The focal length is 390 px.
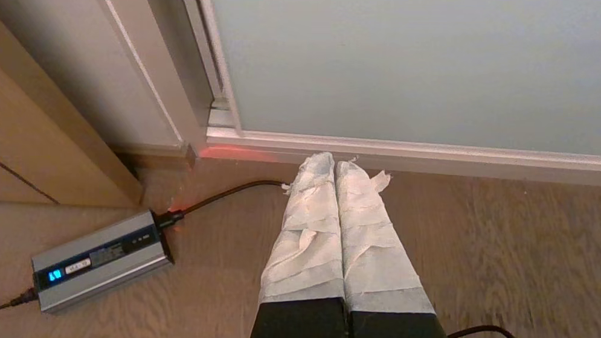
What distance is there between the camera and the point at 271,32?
20.60 inches

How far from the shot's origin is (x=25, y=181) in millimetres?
659

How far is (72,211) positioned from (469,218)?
2.555 feet

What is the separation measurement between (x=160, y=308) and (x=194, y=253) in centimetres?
11.1

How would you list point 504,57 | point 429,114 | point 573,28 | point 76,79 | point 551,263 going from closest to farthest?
point 573,28, point 504,57, point 76,79, point 429,114, point 551,263

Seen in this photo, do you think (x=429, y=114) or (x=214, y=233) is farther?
(x=214, y=233)

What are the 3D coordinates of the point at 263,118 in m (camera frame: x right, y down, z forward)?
(-0.067, -0.090, 0.711)

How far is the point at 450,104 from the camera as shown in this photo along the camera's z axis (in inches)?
24.98

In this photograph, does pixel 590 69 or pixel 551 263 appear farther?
pixel 551 263

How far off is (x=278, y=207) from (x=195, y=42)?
0.33 metres

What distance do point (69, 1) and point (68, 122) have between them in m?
0.15

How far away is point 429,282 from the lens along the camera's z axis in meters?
0.70

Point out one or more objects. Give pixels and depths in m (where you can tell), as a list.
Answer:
- grey box (101, 260): 0.665 m
- wood floor (510, 253): 0.730 m
- black cable (226, 193)

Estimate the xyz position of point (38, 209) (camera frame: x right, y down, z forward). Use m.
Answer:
(-0.520, 0.080, 0.762)

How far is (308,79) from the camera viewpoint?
0.60 meters

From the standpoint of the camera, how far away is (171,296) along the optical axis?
0.69m

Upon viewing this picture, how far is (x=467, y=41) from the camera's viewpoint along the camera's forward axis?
51.6cm

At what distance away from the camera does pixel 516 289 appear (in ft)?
2.29
